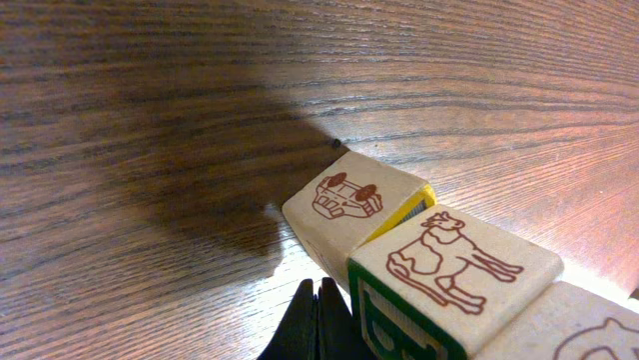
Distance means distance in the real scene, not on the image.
spatial distance the spot at column 566, row 147 to the spot at column 385, row 328: 20.2 cm
the spot at column 323, row 26–the spot at column 475, row 178 distance: 10.5 cm
the spot at column 566, row 147 camera distance: 20.2 cm
true distance the spot at column 133, row 162 to the spot at column 358, row 190: 5.3 cm
distance camera to the spot at column 475, row 178: 15.1 cm
the spot at column 358, row 190 depth from viewpoint: 8.5 cm
